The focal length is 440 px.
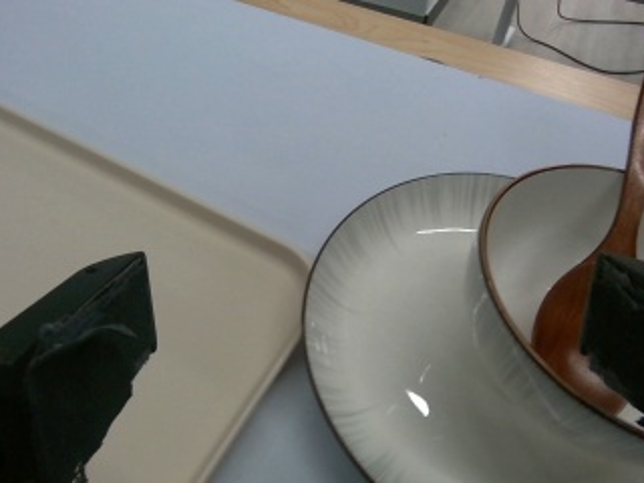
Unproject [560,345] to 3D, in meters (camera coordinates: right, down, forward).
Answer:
(0.092, 0.040, 0.167)

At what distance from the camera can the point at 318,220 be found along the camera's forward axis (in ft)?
0.86

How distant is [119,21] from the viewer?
39.9cm

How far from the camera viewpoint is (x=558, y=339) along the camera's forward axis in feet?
0.55

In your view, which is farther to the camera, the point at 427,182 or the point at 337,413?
the point at 427,182

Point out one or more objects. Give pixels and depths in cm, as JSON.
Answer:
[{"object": "small bowl", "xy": [546, 242], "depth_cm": 19.3}, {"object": "wooden spoon", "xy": [630, 190], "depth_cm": 17.7}, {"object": "plate", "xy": [395, 323], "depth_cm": 21.5}, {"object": "beige tray", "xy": [53, 232], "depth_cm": 25.0}]

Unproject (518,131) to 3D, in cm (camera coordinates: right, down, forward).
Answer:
(14.2, -8.0, 31.4)

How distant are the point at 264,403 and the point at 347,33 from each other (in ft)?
1.23

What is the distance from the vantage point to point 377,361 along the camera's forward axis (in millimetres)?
203

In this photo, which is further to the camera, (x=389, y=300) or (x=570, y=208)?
(x=389, y=300)

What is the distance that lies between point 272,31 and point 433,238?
0.869 ft

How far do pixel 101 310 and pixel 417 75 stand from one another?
1.116 ft

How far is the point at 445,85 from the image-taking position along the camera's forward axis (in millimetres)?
348

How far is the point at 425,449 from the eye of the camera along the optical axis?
17.8cm

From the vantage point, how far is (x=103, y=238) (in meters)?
0.25

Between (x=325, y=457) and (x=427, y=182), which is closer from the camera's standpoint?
(x=325, y=457)

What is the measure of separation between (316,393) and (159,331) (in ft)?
0.30

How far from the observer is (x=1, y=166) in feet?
0.92
